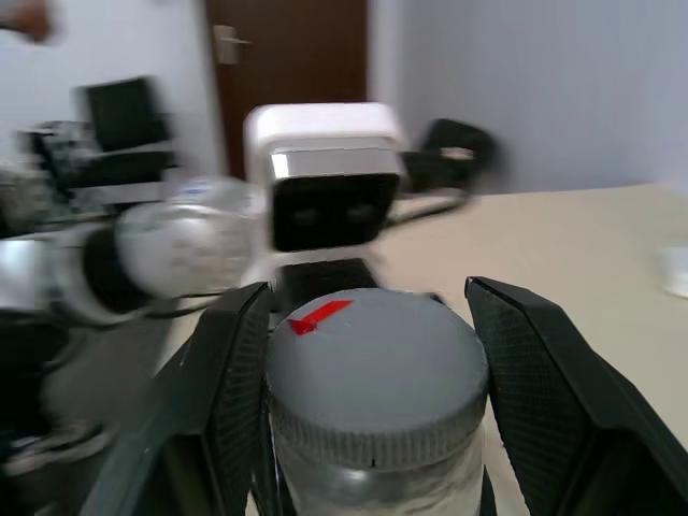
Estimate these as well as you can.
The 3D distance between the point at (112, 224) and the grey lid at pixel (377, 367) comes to twenty-five centimetres.
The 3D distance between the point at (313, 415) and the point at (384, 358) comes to two centimetres.
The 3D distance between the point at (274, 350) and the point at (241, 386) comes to two centimetres.
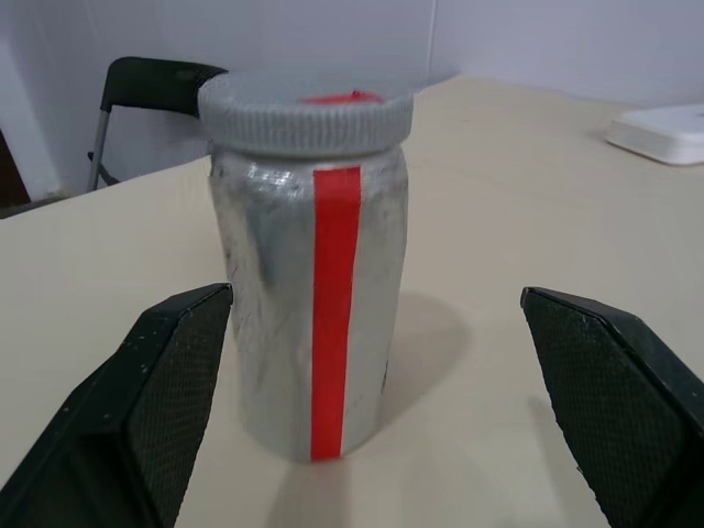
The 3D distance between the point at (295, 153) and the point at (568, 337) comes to seven centimetres.
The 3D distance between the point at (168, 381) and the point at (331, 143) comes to six centimetres.
